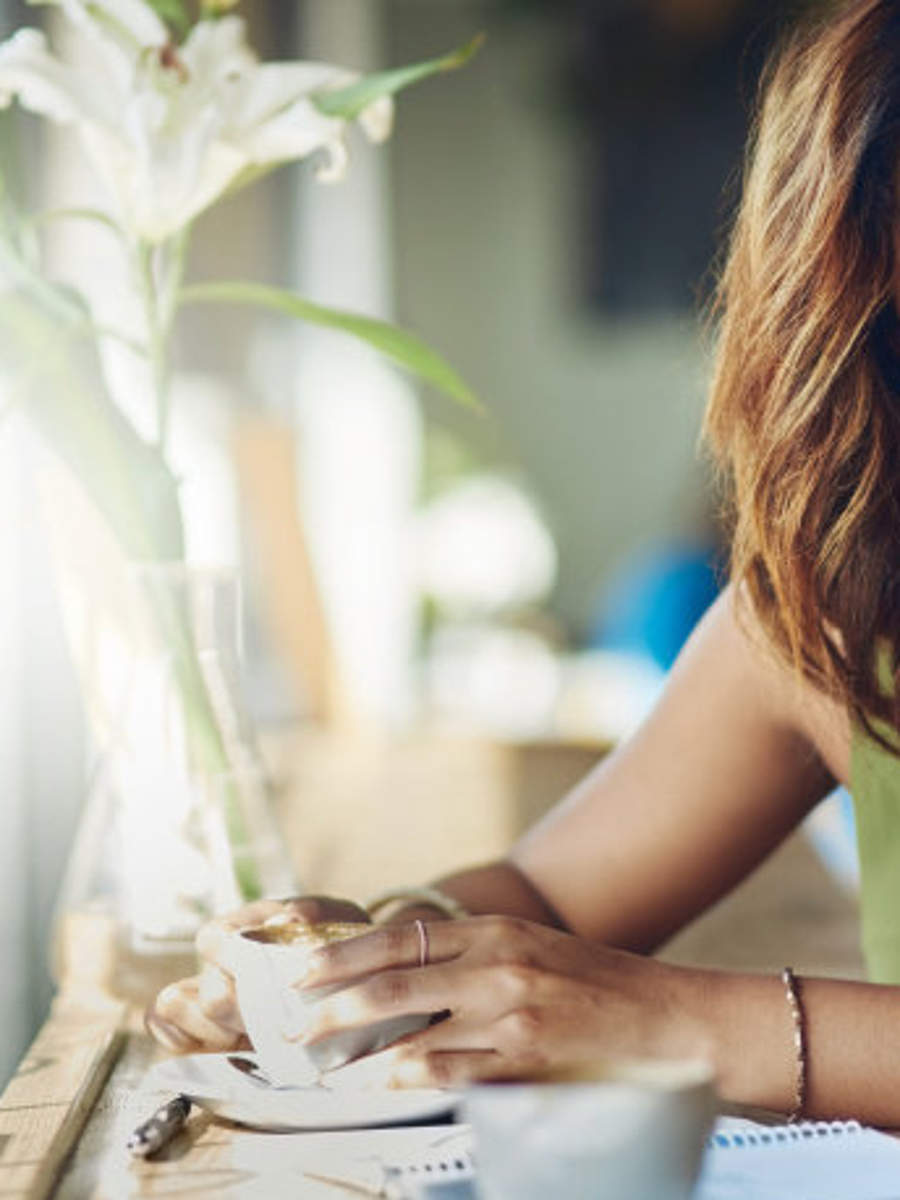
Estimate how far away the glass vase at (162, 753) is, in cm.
185.3
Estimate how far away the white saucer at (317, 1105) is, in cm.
162.4
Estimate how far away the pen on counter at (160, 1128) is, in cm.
160.2
